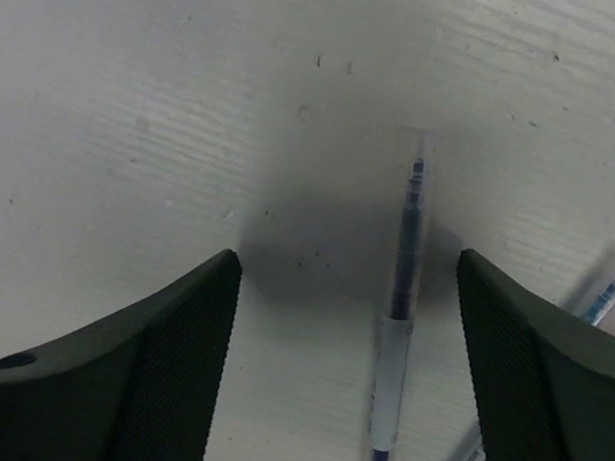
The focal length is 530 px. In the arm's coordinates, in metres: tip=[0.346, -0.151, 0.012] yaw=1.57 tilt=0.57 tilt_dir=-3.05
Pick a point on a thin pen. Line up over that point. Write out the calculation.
Thin pen: pixel (398, 344)
Going straight down, the gripper lands at: (344, 277)
Offset right in the image: about 0.017 m
Offset up in the image: about -0.021 m
Image right, in the arm's axes = (cos(yaw), sin(yaw)) = (cos(1.57), sin(1.57)) = (0.001, 1.000)
Image up, in the arm's axes = (-sin(yaw), cos(yaw)) = (-1.000, 0.001)
Move = offset right * image right + offset up * image up = 0.017 * (0.001, 1.000) + (-0.021) * (-1.000, 0.001) = (0.021, 0.017) m
Goal = tip + move = (0.346, -0.151) + (0.021, 0.017) = (0.367, -0.134) m
Length of the move = sqrt(0.021^2 + 0.017^2) = 0.027 m
Lined up before the move (within 0.02 m)? 0.027 >= 0.02, so no
